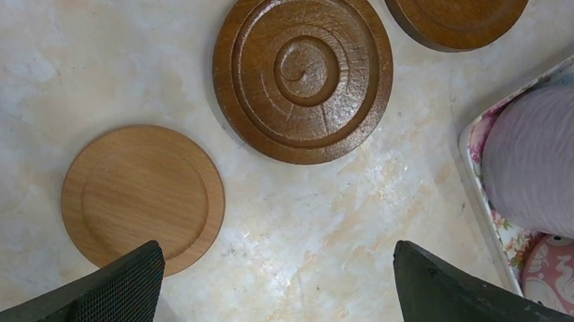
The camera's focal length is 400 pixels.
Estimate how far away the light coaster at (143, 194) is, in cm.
22.0
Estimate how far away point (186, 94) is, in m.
0.230
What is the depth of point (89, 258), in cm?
22.6
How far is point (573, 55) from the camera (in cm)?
27.3
